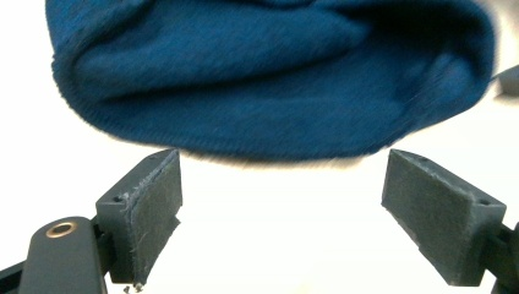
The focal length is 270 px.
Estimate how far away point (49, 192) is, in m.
0.130
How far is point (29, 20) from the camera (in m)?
0.192
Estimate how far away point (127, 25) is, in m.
0.141
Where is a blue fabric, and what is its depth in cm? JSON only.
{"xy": [269, 74], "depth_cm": 14.7}
